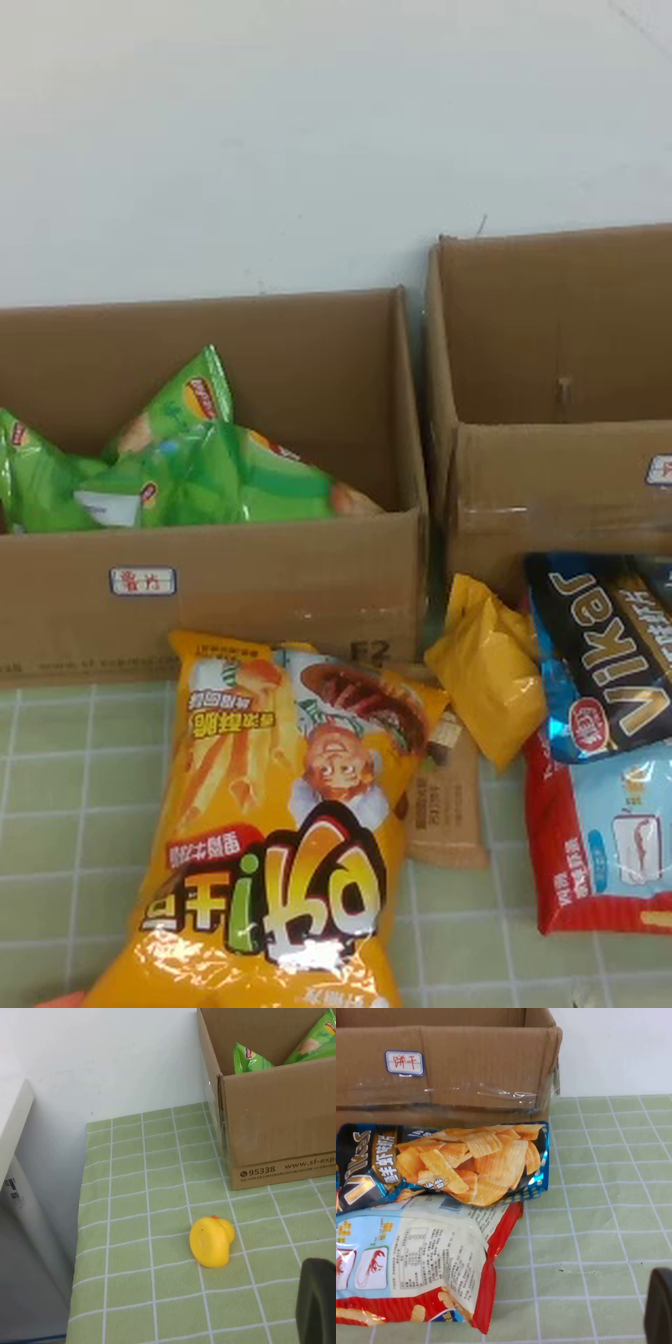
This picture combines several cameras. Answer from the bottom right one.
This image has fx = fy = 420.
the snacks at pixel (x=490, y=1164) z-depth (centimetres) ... 38.7
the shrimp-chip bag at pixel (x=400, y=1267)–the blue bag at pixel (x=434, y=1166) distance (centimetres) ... 9.4
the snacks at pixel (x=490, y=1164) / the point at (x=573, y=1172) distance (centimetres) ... 18.9
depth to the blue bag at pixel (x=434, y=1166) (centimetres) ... 38.6
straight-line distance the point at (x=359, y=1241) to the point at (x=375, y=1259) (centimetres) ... 2.5
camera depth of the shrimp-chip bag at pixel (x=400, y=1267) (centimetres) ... 35.3
